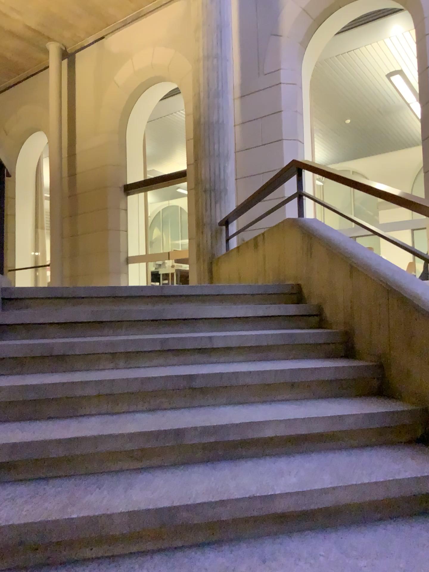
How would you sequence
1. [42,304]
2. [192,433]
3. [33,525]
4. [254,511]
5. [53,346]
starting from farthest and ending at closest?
[42,304], [53,346], [192,433], [254,511], [33,525]

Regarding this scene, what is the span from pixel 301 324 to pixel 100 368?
1270 millimetres

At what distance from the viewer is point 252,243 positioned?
4.42 meters

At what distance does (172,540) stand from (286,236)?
251 cm

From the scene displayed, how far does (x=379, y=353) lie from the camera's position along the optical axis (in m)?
2.40

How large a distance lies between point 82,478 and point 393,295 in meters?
1.58

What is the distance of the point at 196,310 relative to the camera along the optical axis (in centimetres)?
300

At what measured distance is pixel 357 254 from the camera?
2.69 metres

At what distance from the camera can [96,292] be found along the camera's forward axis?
124 inches

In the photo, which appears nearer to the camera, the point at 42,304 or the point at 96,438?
the point at 96,438

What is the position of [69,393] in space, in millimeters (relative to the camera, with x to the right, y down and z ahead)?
(-622, 489, 2053)

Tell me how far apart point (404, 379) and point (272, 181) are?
2347 mm

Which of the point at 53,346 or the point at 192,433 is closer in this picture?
the point at 192,433

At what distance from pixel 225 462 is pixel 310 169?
2135 millimetres

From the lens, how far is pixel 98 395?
2107mm

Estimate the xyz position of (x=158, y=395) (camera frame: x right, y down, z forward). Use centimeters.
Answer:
(-25, 53, 218)

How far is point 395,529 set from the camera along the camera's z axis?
157 cm

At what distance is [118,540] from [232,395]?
881mm

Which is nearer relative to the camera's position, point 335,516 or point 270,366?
point 335,516

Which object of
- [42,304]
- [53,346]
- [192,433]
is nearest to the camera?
[192,433]

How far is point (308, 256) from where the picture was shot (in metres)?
3.23

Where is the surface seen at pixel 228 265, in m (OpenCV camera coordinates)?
(0.15, -0.14, 4.84)

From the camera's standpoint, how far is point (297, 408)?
6.52 ft
